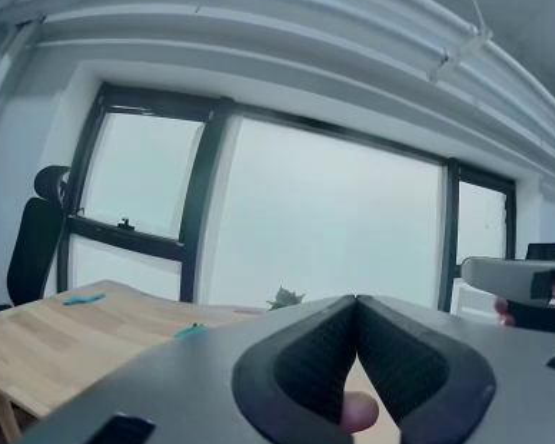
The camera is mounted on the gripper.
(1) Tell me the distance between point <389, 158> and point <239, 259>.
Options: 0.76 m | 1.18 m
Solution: 1.18 m
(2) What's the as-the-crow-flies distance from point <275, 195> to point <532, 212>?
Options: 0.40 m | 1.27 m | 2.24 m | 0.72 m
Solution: 2.24 m
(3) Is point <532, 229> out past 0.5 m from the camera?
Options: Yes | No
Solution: Yes
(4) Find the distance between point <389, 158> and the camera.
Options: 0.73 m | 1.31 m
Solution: 1.31 m
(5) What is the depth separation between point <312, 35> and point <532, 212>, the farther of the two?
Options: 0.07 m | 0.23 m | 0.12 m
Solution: 0.23 m
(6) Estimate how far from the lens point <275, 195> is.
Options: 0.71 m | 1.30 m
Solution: 1.30 m
